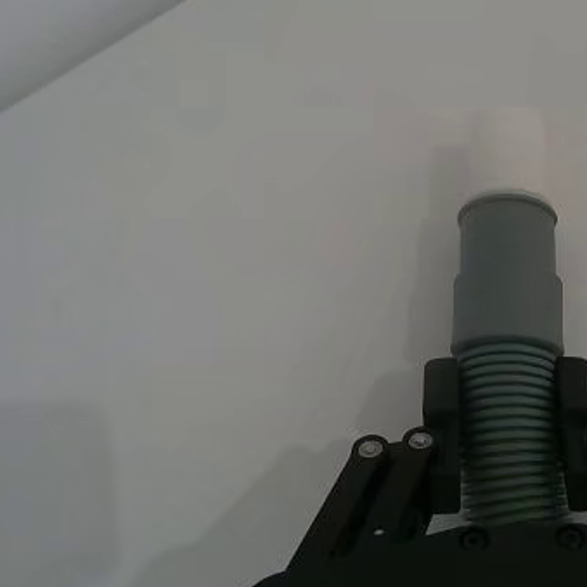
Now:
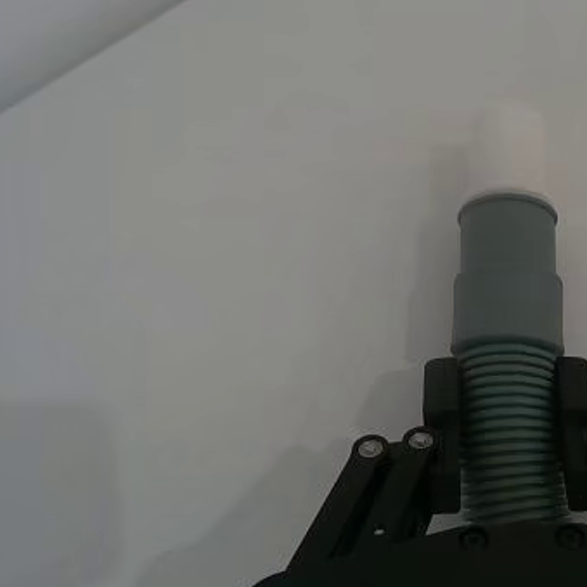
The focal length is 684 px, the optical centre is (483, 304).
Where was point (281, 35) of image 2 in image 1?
[280, 35]
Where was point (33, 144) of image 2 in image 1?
[31, 143]
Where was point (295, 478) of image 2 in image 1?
[294, 479]
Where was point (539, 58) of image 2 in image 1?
[538, 58]
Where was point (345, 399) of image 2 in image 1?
[344, 399]
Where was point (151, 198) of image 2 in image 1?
[149, 198]
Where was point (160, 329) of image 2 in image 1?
[158, 330]
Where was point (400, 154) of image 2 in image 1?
[400, 155]
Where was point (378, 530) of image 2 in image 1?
on the gripper
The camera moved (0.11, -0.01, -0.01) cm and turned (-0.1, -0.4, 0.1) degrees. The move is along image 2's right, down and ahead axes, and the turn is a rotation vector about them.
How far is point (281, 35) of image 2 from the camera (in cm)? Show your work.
In image 1: (280, 35)
Lens distortion: small
With the camera's turn undone = (280, 35) rotated by (0.1, 0.4, -0.1) degrees = (285, 35)
Parallax in x = 285 - 281 = 4 px, too small to triangulate
Depth by eye ≈ 24.0 cm
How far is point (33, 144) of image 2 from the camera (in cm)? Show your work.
In image 1: (31, 143)
Lens distortion: too large to triangulate
Depth by eye ≈ 22.5 cm
